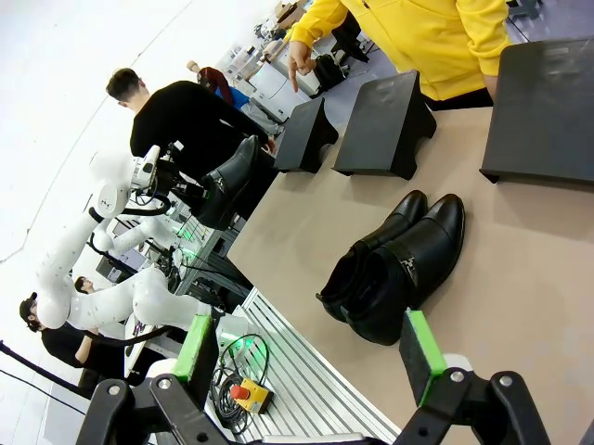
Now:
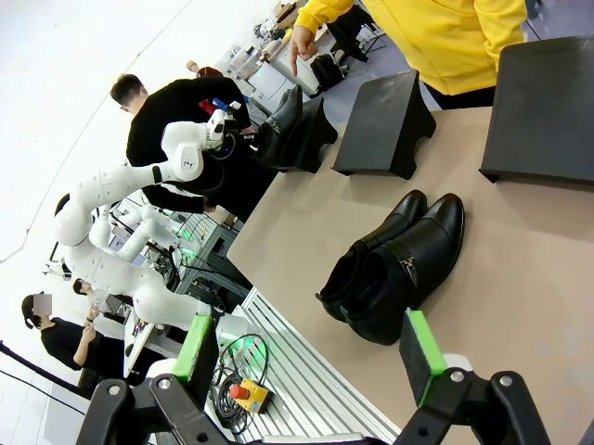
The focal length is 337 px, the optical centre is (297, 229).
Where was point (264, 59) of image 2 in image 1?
[265, 59]
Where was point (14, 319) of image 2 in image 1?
[15, 319]
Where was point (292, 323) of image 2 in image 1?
[293, 323]
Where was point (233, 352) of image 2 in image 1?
[233, 352]
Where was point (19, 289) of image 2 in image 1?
[18, 289]
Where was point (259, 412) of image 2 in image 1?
[259, 412]
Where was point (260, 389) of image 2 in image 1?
[260, 389]
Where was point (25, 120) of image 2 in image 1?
[26, 120]
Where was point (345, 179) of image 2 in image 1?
[346, 179]
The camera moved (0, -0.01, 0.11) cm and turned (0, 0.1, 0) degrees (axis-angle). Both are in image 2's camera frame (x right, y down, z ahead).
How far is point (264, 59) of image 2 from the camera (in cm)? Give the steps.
Same point in image 1: (265, 59)
Lens distortion: too large to triangulate
Estimated depth ≈ 406.7 cm
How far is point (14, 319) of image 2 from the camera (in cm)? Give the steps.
Same point in image 1: (15, 319)
Lens distortion: too large to triangulate
Estimated depth ≈ 288.7 cm
